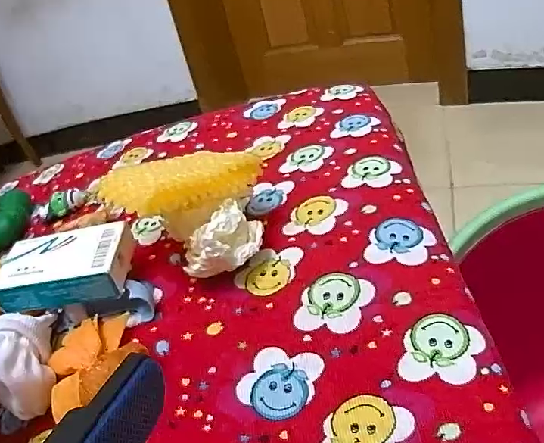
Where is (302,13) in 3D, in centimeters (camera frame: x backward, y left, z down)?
(-161.7, -8.8, -76.9)

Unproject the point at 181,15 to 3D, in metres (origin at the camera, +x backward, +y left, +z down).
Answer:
(-1.525, 0.345, -0.714)

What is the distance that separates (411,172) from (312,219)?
0.081m

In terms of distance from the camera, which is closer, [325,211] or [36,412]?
[36,412]

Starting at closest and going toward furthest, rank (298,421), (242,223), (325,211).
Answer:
1. (298,421)
2. (242,223)
3. (325,211)

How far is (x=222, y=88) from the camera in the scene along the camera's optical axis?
1.755 m

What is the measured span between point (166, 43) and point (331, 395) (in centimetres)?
166.3

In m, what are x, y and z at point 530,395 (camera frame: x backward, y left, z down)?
(-0.368, -0.236, 0.166)

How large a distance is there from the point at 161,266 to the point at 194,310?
0.175 ft

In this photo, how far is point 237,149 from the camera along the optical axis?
0.389 meters

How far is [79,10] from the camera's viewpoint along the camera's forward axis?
5.261ft

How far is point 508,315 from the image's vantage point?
0.323 meters

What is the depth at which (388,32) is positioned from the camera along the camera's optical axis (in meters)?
1.574

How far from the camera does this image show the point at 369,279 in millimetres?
230

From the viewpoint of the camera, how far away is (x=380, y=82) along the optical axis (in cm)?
169.8

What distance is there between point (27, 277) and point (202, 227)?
114 mm

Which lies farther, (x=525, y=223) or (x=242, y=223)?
(x=525, y=223)

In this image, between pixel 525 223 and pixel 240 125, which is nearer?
pixel 525 223

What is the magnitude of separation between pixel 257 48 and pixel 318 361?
1726mm

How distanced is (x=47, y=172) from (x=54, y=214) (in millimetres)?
127

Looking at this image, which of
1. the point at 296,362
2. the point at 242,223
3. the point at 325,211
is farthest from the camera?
the point at 325,211

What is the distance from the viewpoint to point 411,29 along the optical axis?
1.535 m

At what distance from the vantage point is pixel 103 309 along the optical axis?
268mm
